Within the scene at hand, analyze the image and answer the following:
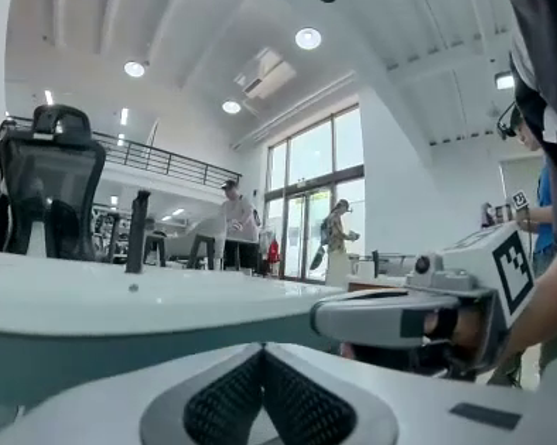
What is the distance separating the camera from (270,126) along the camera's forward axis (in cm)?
627.0

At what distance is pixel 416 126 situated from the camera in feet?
8.195

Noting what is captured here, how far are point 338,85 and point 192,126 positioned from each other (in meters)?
4.269

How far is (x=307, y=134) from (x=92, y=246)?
6098 millimetres

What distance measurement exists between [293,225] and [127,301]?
5754mm

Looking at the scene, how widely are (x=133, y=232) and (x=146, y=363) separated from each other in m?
0.350

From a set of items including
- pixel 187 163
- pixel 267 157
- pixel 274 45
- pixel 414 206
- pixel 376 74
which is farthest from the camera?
pixel 267 157

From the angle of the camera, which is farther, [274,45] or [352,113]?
[352,113]

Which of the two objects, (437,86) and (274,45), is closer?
(437,86)

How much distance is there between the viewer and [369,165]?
4.048m

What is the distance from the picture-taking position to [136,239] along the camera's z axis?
1.407ft

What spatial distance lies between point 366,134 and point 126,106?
6.196m

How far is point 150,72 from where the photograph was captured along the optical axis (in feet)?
16.116

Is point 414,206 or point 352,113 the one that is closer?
point 414,206

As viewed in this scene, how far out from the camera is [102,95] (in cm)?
431.7

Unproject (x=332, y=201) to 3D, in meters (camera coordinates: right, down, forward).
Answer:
(1.292, -0.510, 5.029)

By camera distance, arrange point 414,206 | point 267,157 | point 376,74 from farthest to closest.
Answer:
point 267,157 → point 414,206 → point 376,74

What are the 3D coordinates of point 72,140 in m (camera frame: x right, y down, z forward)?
(-0.818, -0.353, 0.623)

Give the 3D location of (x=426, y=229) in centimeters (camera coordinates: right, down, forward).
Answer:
(240.4, 8.2, 313.6)

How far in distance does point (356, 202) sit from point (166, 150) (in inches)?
209.04

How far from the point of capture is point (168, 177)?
547.8cm

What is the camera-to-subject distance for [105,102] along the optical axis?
4416mm

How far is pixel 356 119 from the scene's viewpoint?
15.803 ft
